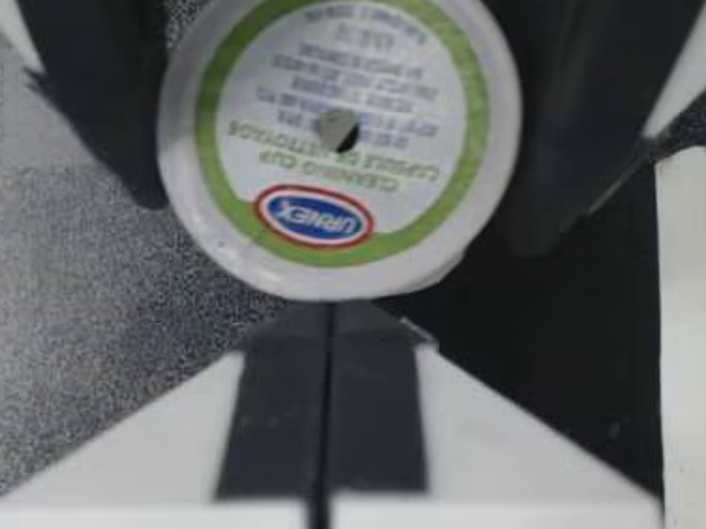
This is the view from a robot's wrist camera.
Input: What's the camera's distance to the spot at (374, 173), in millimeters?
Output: About 154 millimeters from the camera.
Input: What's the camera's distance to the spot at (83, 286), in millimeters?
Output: About 209 millimeters from the camera.
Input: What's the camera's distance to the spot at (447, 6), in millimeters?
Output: About 154 millimeters from the camera.
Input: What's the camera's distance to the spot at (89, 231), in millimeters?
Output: About 210 millimeters from the camera.
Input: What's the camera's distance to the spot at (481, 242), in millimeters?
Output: About 205 millimeters from the camera.
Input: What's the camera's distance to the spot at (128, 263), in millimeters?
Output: About 209 millimeters from the camera.
